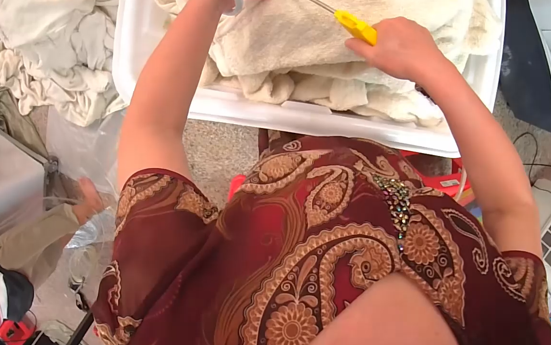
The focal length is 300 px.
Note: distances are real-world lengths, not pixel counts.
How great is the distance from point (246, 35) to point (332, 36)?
0.136 m

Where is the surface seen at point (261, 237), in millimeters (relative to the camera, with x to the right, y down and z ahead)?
(-11, 50, 225)

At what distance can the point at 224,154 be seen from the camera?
137.7 cm

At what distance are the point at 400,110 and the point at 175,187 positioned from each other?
442 millimetres

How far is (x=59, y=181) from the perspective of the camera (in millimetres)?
1470

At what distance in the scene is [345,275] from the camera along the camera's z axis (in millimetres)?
186

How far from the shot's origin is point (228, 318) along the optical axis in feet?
0.512

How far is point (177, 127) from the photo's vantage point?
1.029 ft

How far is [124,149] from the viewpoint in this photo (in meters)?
0.266

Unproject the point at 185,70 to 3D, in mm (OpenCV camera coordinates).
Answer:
(-101, -114, 305)

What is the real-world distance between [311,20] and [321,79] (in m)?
0.179

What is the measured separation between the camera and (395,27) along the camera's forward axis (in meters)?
0.277

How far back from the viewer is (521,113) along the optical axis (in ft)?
3.466

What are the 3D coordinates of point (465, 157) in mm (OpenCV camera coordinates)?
(211, -19, 278)

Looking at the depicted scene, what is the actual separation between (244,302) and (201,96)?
42.5 cm

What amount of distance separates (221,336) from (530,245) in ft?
0.921

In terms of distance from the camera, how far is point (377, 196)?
24.6 cm
